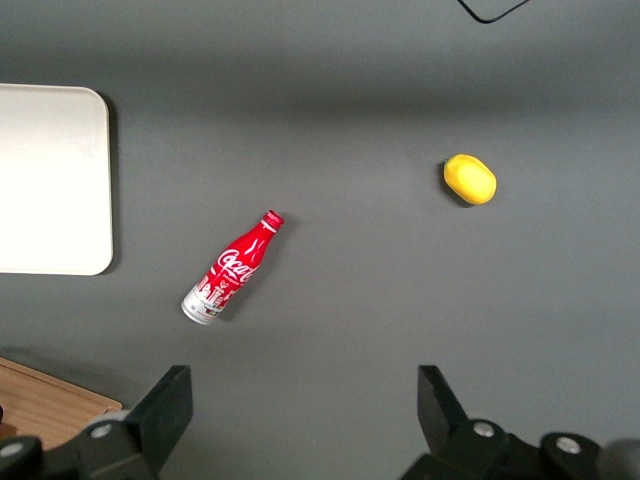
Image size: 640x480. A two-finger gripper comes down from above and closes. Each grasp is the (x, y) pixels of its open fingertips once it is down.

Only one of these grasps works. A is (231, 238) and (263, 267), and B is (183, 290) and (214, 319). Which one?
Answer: A

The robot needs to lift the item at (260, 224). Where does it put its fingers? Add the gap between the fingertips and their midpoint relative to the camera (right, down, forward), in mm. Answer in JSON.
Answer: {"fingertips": [[218, 248], [256, 280]], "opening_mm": 72, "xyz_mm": [-127, 35, 562]}

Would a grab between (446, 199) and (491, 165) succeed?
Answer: Yes

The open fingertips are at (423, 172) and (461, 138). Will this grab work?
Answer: No

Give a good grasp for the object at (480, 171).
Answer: [[448, 197], [484, 161]]

